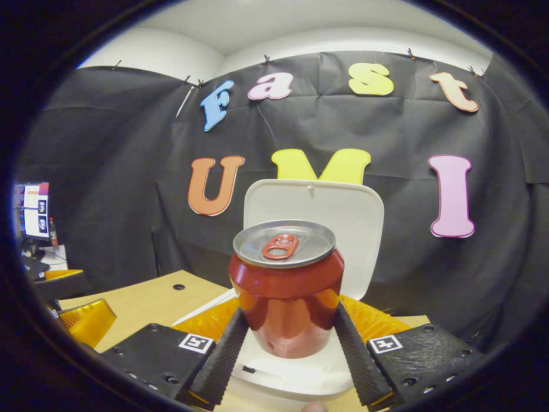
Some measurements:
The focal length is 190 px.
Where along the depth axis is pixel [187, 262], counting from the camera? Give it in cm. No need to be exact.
The depth is 87 cm.
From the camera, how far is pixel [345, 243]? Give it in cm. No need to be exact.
Pixel [345, 243] sits about 22 cm away.
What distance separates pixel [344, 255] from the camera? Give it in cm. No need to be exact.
Around 23 cm.
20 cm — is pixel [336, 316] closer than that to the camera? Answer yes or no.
Yes.
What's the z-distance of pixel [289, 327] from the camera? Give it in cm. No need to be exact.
I'd estimate 9 cm.
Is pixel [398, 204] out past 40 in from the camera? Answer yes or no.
No.
